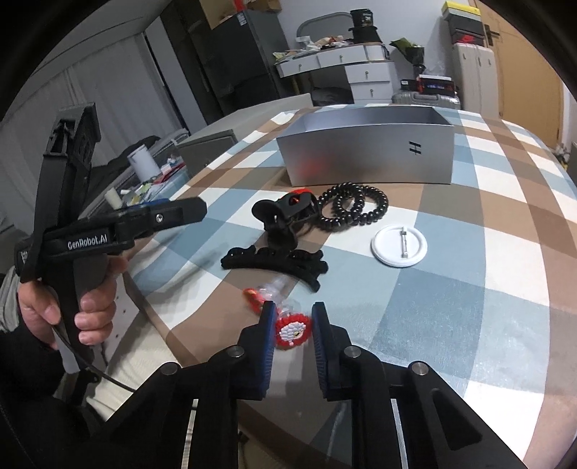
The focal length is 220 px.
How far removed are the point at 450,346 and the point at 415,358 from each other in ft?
0.074

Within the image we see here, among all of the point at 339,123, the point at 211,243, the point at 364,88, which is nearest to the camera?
the point at 211,243

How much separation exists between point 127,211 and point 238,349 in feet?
0.328

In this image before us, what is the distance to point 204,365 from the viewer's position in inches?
2.88

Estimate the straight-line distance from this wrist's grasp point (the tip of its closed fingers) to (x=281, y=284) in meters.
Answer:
0.035

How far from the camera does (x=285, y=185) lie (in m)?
0.263

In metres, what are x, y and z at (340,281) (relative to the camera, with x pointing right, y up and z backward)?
(0.031, -0.021, -0.147)

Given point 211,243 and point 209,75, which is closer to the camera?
point 211,243

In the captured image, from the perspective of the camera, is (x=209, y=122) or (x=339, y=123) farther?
(x=209, y=122)

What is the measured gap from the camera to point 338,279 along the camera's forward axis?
0.490ft

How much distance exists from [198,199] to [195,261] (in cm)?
8.9

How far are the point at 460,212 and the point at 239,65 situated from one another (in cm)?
236.6

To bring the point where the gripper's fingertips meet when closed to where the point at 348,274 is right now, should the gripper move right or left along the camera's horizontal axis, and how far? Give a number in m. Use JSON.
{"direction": "right", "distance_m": 0.035}

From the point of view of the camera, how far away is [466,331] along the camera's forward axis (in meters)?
0.094

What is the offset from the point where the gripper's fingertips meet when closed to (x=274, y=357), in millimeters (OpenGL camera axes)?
(-13, -27, 7)

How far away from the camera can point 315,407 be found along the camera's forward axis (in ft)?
0.308

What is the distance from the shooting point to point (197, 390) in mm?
62

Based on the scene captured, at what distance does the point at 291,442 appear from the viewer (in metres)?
0.082

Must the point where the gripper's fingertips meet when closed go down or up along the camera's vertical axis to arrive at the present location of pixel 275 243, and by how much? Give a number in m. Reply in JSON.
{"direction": "up", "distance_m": 0.043}

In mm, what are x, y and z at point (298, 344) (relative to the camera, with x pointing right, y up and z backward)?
(2, -55, -122)

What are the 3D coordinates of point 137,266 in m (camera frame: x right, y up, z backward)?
(-0.213, -0.021, -0.247)

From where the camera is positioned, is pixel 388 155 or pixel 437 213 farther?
pixel 388 155

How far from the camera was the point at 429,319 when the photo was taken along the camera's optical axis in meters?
0.108

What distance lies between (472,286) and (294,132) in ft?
0.824

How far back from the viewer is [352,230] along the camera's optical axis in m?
0.178

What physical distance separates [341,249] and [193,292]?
0.132 meters

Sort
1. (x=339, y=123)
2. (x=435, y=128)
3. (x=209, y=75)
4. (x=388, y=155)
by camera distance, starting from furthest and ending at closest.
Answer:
(x=209, y=75)
(x=339, y=123)
(x=388, y=155)
(x=435, y=128)
